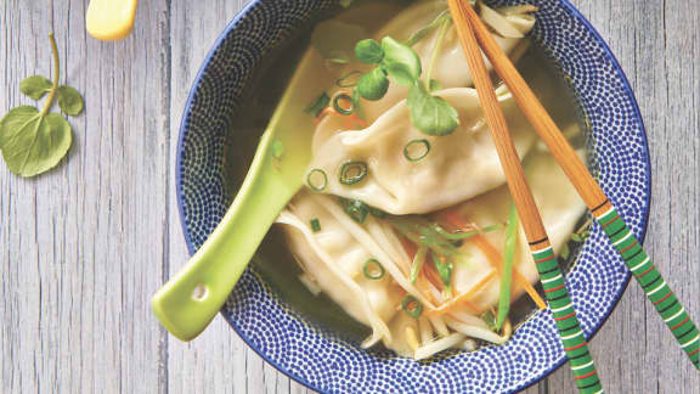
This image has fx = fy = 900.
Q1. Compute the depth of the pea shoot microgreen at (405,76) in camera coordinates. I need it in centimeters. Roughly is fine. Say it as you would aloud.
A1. Thirty centimetres.

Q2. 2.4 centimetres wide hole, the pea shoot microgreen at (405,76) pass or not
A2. No.

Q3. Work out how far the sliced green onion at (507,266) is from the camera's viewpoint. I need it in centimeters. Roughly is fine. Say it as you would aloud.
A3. Thirty-three centimetres.

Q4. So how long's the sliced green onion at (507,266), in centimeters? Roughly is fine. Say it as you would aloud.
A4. Five centimetres.

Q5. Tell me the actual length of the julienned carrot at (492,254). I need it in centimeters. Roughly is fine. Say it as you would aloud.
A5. Five centimetres.

